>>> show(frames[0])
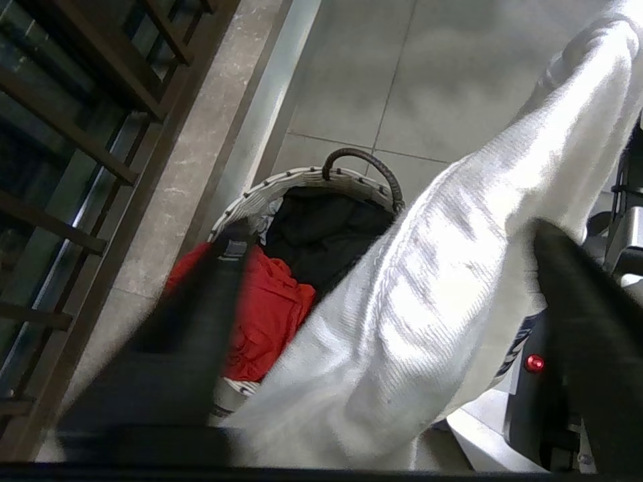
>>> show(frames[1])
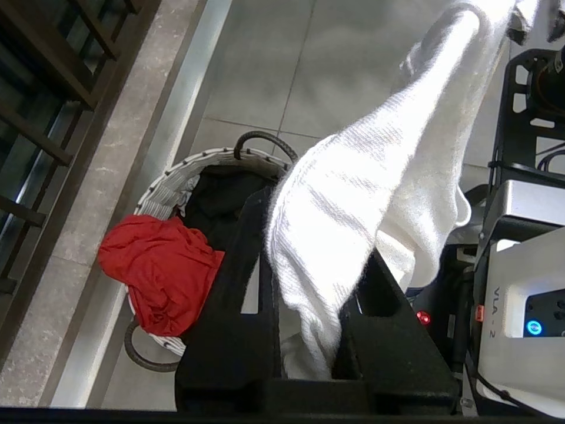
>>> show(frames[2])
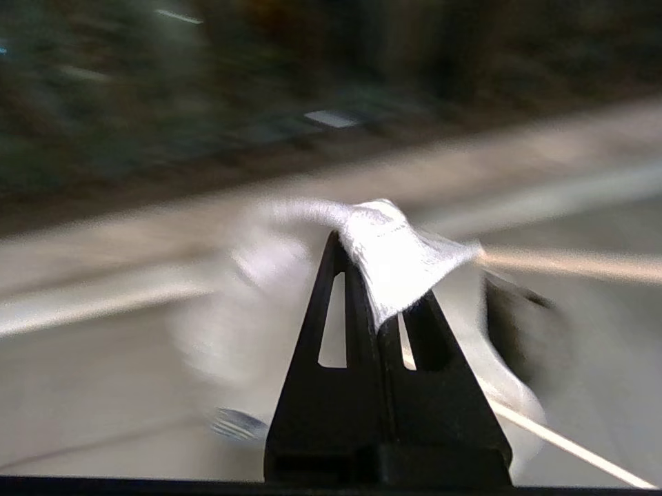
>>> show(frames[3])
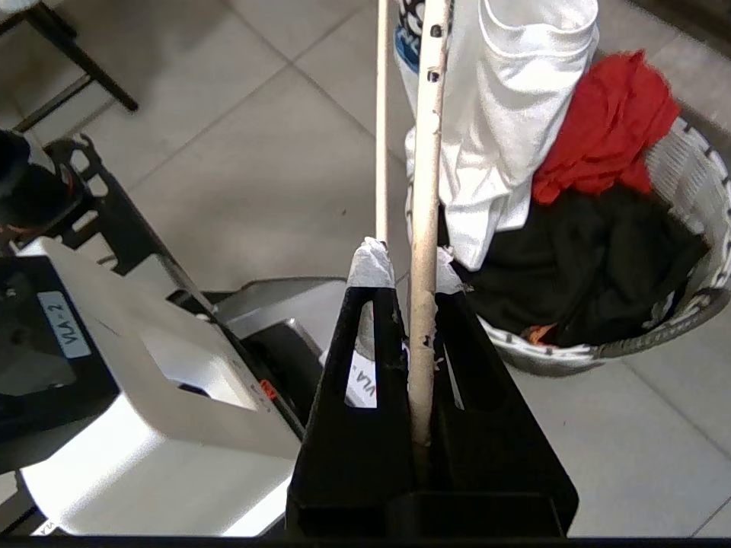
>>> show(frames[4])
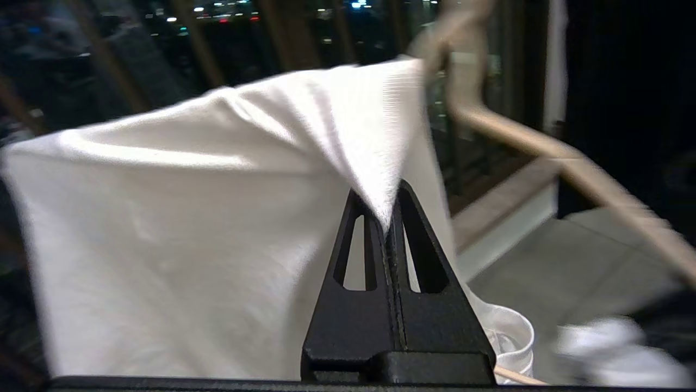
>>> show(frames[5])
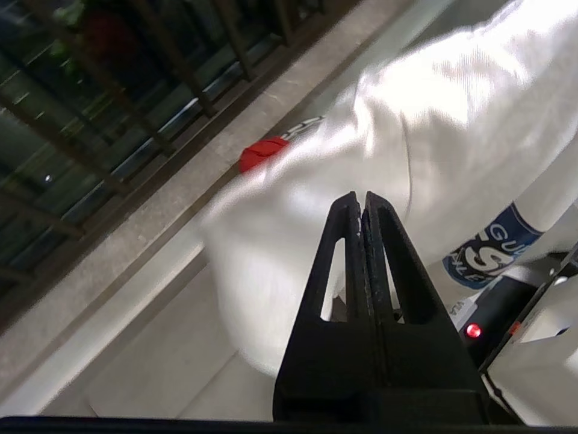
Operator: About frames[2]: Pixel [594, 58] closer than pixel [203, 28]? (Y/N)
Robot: N
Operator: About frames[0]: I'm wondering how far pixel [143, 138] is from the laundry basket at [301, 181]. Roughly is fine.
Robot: about 312mm
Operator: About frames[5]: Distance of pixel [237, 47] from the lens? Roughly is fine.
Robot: about 865mm
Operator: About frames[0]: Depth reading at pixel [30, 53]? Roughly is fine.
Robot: about 624mm
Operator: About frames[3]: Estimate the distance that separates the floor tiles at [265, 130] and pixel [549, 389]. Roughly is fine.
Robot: about 818mm
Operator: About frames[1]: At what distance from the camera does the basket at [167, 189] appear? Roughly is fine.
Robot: about 739mm
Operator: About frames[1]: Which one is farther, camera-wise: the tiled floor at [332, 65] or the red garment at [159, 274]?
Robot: the tiled floor
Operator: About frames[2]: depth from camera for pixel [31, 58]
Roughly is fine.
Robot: about 596mm
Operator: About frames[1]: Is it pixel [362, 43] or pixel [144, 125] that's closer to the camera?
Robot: pixel [144, 125]
